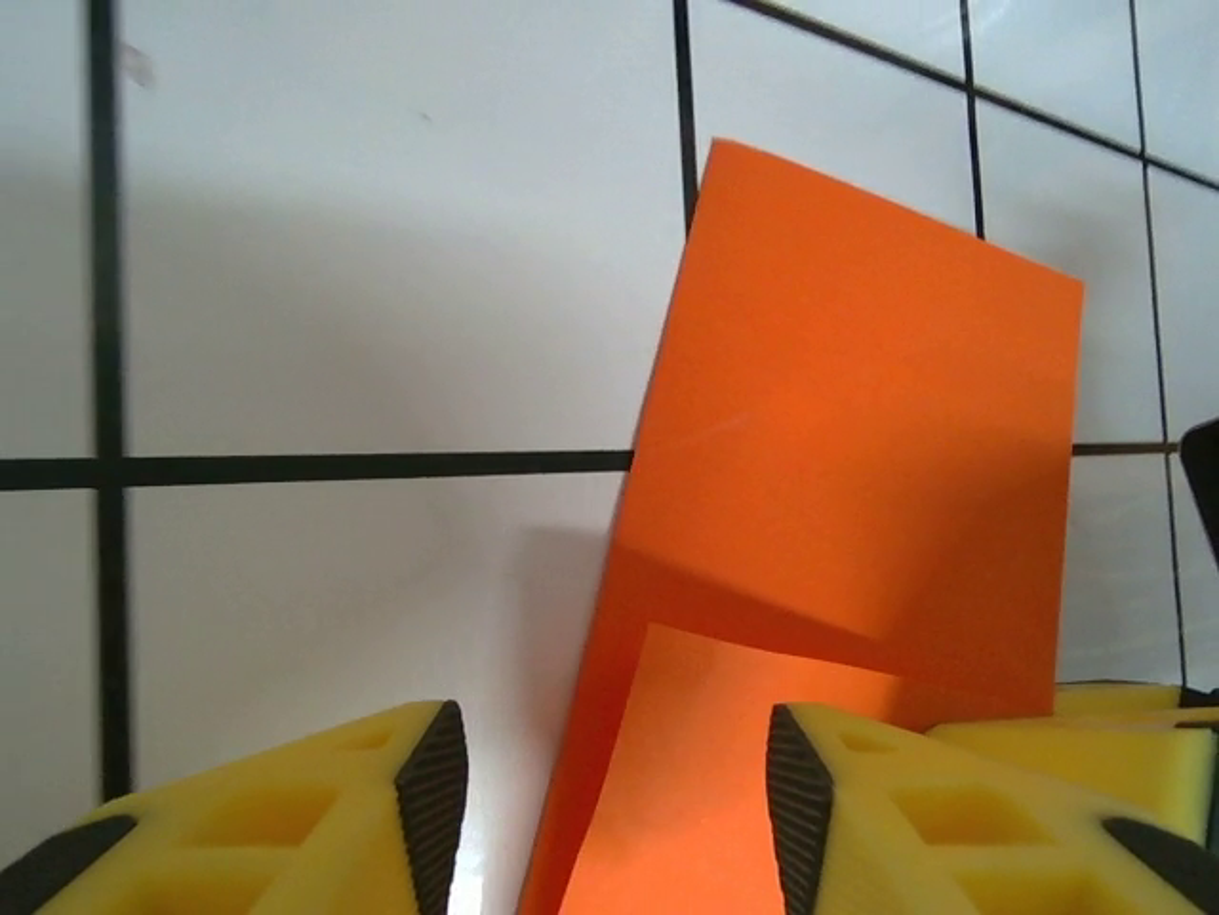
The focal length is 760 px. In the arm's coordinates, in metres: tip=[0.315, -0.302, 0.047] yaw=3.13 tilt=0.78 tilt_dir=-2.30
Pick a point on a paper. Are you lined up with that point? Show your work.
Paper: pixel (858, 439)
Where the gripper would land if it went straight down: (493, 686)
Offset right in the image: about 0.088 m
Offset up in the image: about 0.047 m
Image right, in the arm's axes = (cos(yaw), sin(yaw)) = (cos(3.13), sin(3.13)) = (-1.000, 0.012)
Image up, in the arm's axes = (-sin(yaw), cos(yaw)) = (-0.012, -1.000)
Move = offset right * image right + offset up * image up = 0.088 * (-1.000, 0.012) + 0.047 * (-0.012, -1.000) = (-0.089, -0.046) m
Goal = tip + move = (0.315, -0.302) + (-0.089, -0.046) = (0.226, -0.348) m
Distance to move = sqrt((-0.089)^2 + (-0.046)^2) = 0.100 m
Lined up (within 0.02 m)? 0.100 >= 0.02, so no
